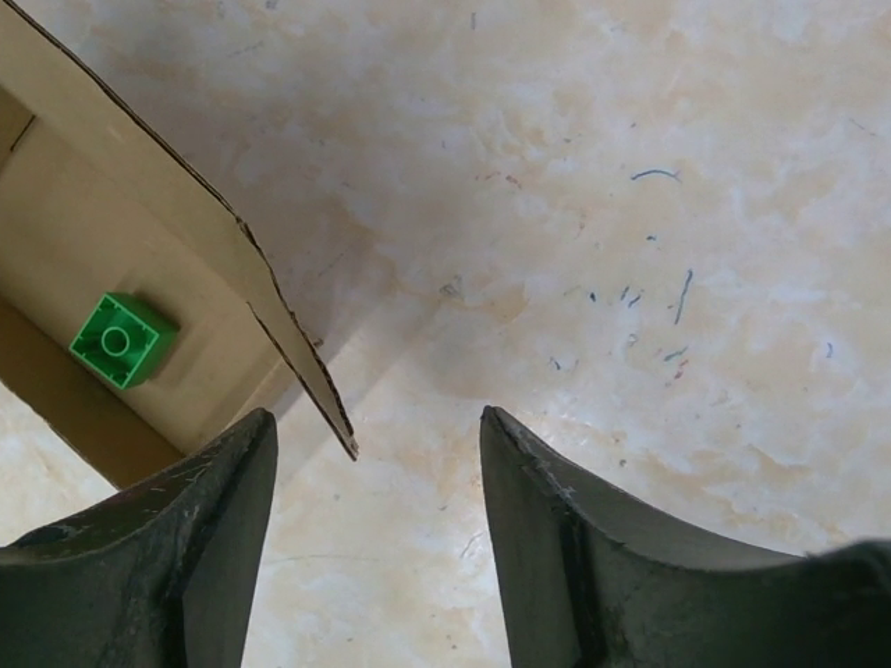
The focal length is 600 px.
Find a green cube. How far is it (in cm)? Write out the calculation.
Position in the image: (125, 337)
Edges: (89, 316), (158, 363)
Size in pixels = sqrt((158 - 89)**2 + (363 - 316)**2) = 83 px
True size ~ 3.6 cm
Depth = focal length * true size / size in pixels = 600 * 3.6 / 83 = 26.0 cm
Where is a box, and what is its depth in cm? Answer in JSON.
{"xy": [35, 208], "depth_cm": 29.0}
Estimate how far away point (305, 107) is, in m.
0.274
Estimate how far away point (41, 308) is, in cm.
29.3
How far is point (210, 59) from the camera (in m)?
0.277
